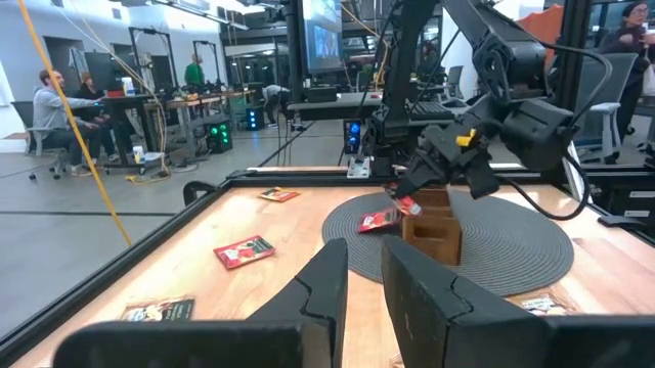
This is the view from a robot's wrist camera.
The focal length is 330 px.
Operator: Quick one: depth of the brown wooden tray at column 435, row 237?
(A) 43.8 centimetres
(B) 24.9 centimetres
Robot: A
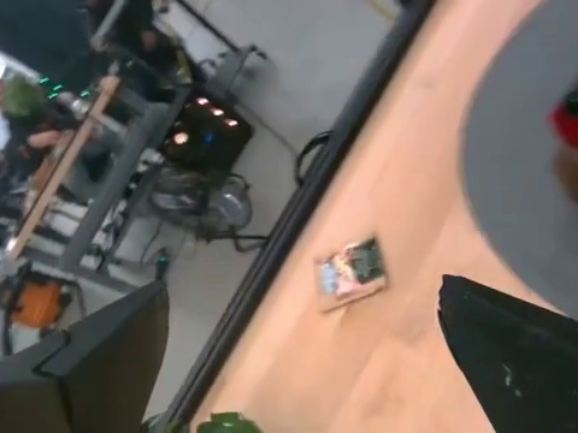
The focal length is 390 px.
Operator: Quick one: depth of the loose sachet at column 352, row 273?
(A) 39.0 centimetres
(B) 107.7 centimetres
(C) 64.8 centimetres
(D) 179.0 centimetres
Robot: A
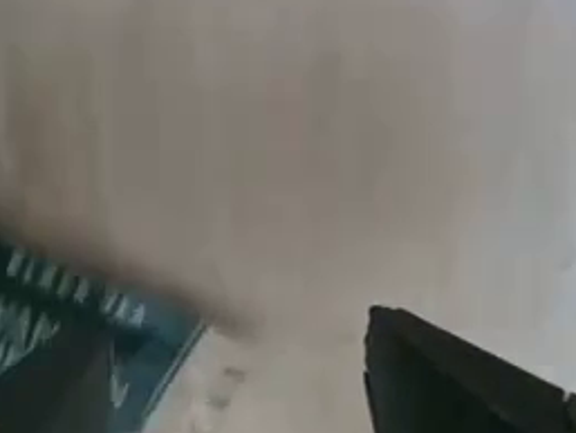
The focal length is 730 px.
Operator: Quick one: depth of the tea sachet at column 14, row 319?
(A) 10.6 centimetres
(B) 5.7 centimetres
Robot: A
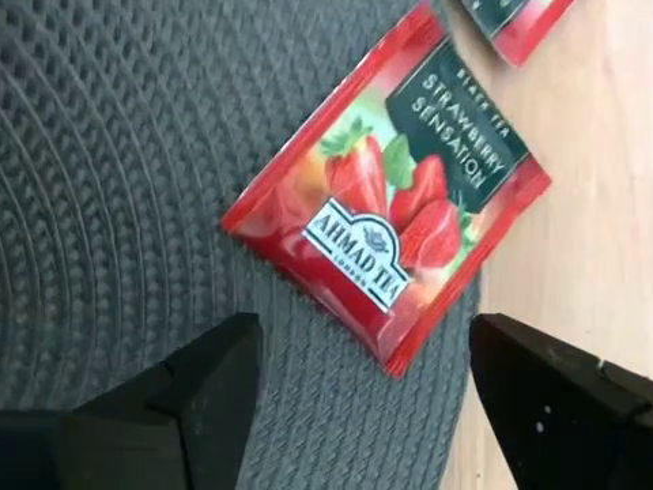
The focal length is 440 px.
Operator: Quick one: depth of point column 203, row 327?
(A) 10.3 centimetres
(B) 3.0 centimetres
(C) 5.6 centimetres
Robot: A
